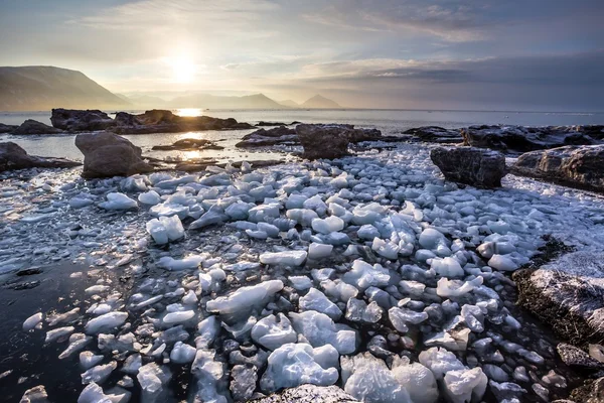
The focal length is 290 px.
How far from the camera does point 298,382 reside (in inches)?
65.5

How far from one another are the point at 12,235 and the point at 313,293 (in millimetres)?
3955

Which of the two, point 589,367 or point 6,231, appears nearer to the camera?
point 589,367

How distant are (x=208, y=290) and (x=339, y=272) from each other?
1273 millimetres

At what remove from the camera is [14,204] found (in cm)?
494

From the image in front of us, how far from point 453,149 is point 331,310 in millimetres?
5635

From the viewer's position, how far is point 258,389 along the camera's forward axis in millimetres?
1700

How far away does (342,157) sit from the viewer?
412 inches

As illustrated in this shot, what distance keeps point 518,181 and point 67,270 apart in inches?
327

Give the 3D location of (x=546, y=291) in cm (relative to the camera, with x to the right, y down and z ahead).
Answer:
(207, 76, 249)

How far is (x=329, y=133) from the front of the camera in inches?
413

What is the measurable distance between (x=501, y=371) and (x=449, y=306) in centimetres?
61

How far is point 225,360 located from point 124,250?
2191mm

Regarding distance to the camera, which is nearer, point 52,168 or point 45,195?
point 45,195

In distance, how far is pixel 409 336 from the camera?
2145 millimetres

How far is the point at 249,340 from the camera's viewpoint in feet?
6.86

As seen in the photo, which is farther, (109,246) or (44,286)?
(109,246)

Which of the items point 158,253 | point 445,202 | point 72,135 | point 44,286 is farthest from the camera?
point 72,135

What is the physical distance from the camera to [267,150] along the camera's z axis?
13258 millimetres

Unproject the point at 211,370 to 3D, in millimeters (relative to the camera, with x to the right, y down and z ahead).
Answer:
(-555, 1039, 1807)

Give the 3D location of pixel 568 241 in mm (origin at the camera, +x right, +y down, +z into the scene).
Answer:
(3196, 477, 3520)

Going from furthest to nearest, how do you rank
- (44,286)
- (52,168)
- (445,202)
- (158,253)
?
1. (52,168)
2. (445,202)
3. (158,253)
4. (44,286)

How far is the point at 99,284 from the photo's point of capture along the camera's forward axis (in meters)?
2.71
